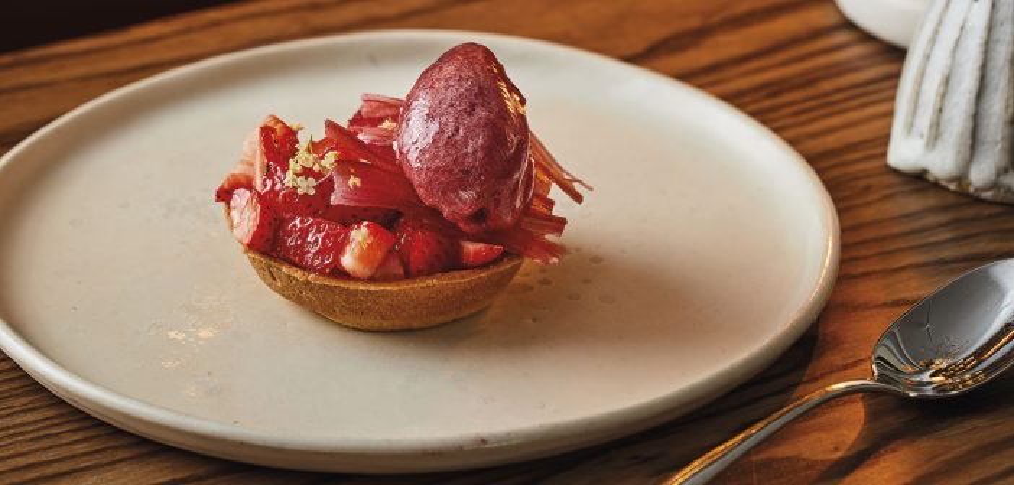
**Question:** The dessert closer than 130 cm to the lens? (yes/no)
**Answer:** yes

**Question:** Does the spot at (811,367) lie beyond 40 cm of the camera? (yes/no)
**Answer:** yes

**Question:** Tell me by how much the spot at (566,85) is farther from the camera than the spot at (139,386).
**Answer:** 15.5 cm

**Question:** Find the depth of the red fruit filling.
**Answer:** 50.8 cm

